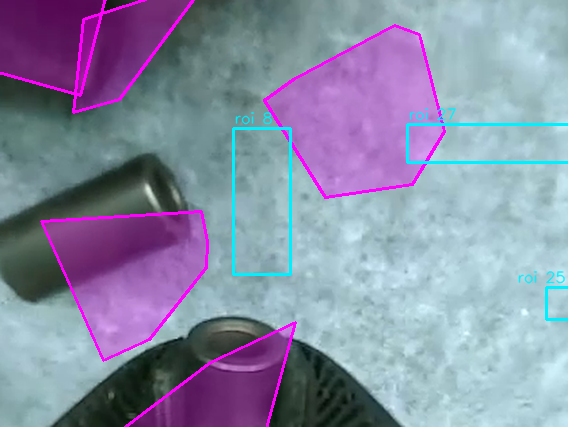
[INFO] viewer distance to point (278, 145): 119 mm.
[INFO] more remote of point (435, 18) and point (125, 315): Point (125, 315).
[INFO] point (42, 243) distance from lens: 111 mm.
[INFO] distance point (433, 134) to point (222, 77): 41 mm.
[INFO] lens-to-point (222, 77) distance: 114 mm.
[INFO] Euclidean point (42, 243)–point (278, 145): 48 mm.
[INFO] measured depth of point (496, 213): 125 mm.
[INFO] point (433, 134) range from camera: 119 mm.
